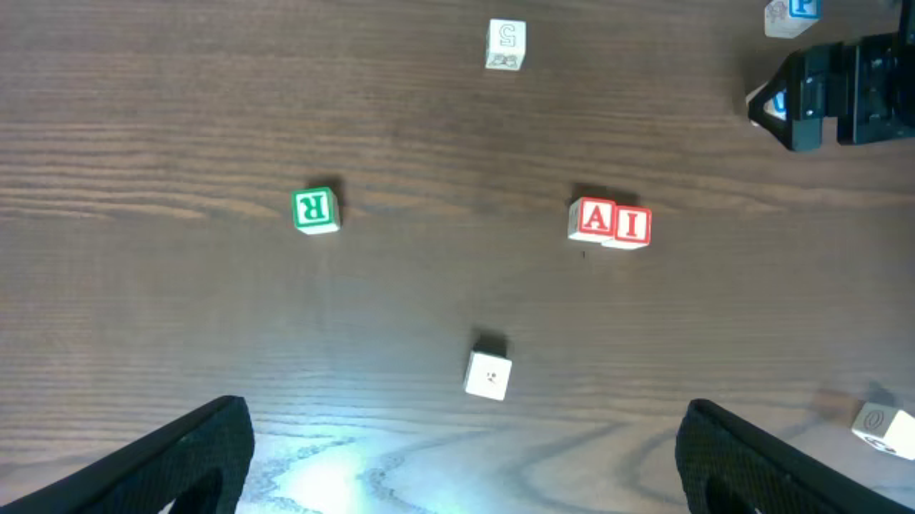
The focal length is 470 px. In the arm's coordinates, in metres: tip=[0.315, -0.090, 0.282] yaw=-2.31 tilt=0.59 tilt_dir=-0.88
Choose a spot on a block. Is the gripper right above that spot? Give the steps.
Block: pixel (506, 36)
Going straight down, the gripper lands at: (426, 342)
Gap right in the image ≈ 0.061 m
Gap up in the image ≈ 0.253 m
Image right, in the arm's axes = (cos(yaw), sin(yaw)) = (cos(-2.31), sin(-2.31)) = (-0.674, -0.739)
Image up, in the arm's axes = (-sin(yaw), cos(yaw)) = (0.739, -0.674)
Move = gap right × image right + gap up × image up = 0.061 × (-0.674, -0.739) + 0.253 × (0.739, -0.674) = (0.146, -0.216) m
Target = tip + move = (0.315, -0.090) + (0.146, -0.216) = (0.461, -0.306) m
Length of the move = √(0.146² + (-0.216)²) = 0.261 m
Lined up (within 0.02 m)? 0.261 ≥ 0.02, so no
